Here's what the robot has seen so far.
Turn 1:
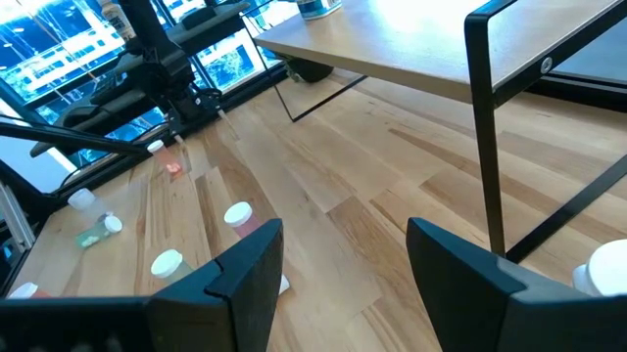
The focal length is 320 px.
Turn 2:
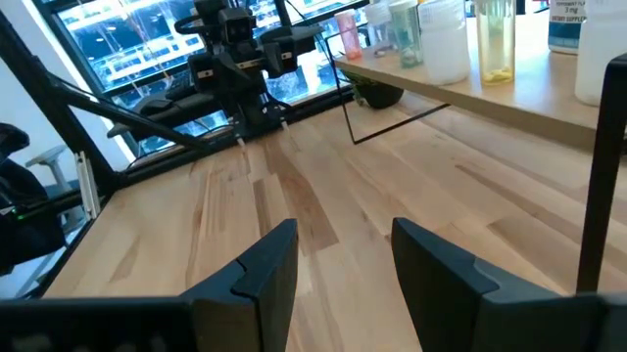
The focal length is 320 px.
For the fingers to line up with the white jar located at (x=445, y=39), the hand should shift 8.5 cm to the right.
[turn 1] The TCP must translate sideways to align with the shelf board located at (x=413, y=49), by 5.1 cm to the right.
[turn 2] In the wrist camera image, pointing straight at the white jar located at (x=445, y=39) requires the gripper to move up.
